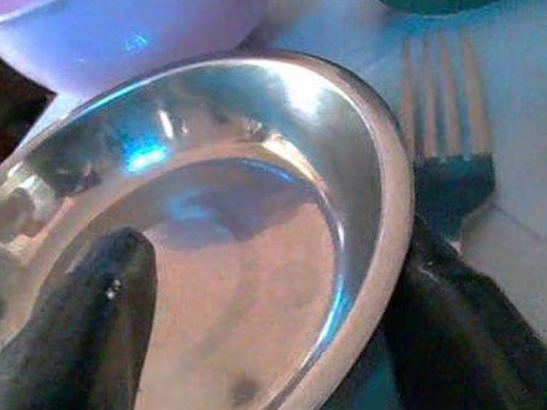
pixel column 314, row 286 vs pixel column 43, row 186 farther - Pixel column 43, row 186
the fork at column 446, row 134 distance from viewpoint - 134mm
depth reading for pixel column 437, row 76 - 153mm
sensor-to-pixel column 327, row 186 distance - 141mm
